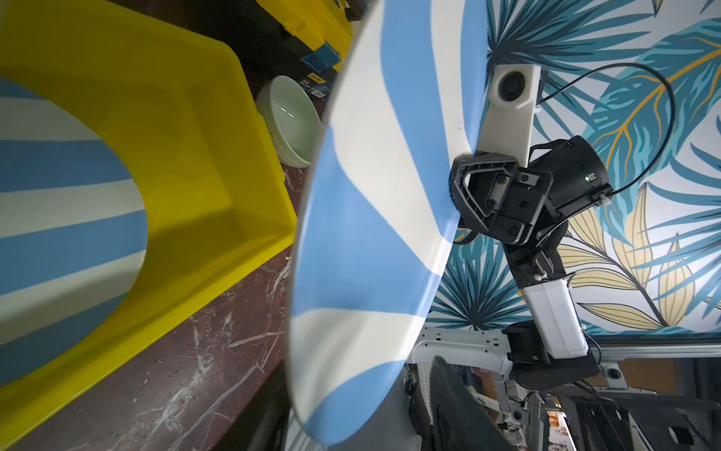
TCP delta to the yellow plastic bin seen at column 154, row 85:
Left by 24.8 centimetres, then up by 9.2 centimetres, then forward by 28.8 centimetres.
end effector tip to the blue-and-white striped plate seen at column 379, row 218 distance:
5.4 centimetres.
